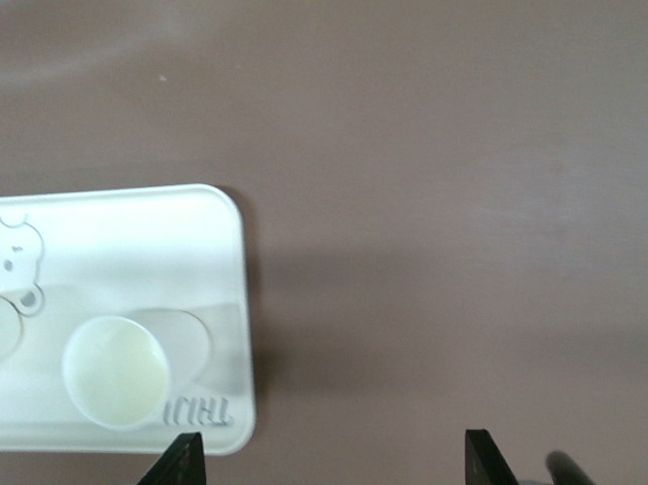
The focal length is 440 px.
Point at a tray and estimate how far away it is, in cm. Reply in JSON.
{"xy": [166, 228], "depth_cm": 36.0}
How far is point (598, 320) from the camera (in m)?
0.329
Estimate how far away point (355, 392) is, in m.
0.357
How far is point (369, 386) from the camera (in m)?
0.355
